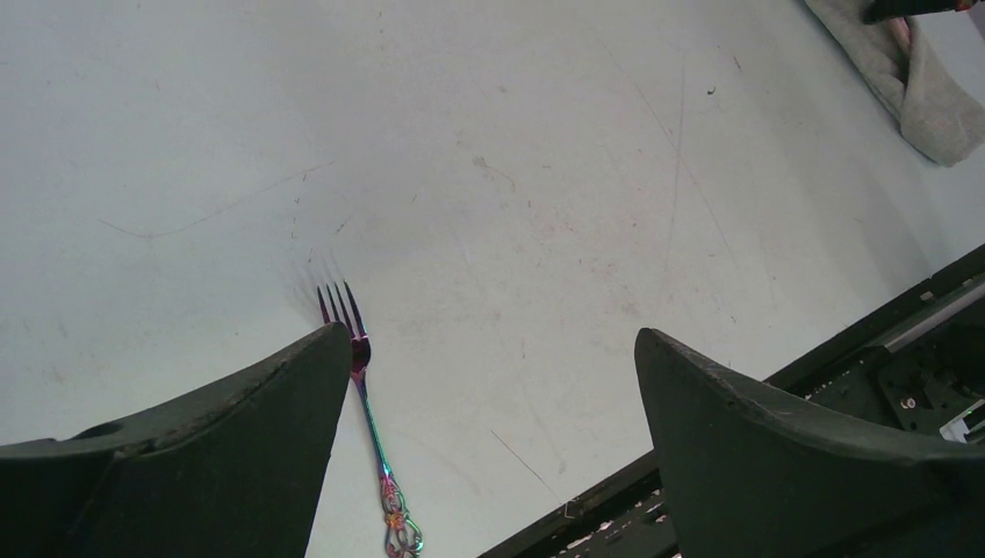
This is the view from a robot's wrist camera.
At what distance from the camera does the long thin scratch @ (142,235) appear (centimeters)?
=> It's about 34.9 cm away.
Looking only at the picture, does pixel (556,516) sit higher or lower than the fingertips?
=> In the picture, pixel (556,516) appears lower than the fingertips.
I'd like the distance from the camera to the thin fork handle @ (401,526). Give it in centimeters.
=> The thin fork handle @ (401,526) sits about 34.5 cm away.
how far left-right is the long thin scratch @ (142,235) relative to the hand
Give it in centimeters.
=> Approximately 24.7 cm left.
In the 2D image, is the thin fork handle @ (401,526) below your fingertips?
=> Yes.
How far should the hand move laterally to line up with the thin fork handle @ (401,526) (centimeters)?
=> Just about 6.4 cm left.
